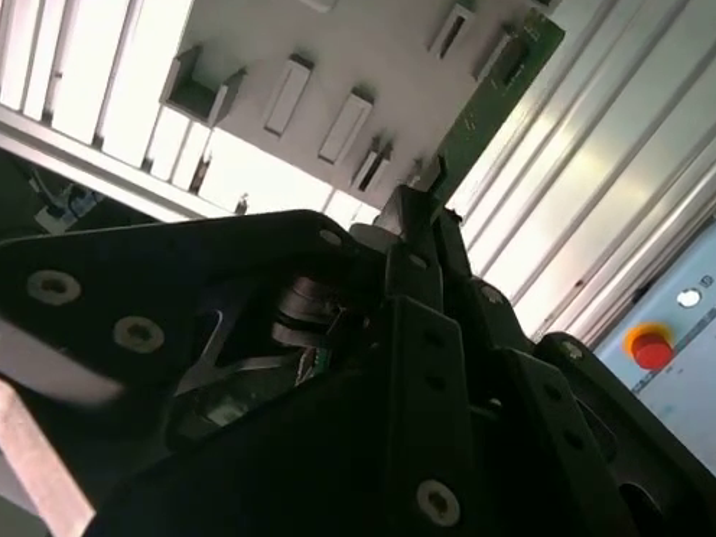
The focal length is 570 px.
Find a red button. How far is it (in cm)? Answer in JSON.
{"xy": [653, 354], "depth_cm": 44.6}
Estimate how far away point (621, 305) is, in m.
0.490
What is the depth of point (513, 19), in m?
0.368
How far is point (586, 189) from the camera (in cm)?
43.6
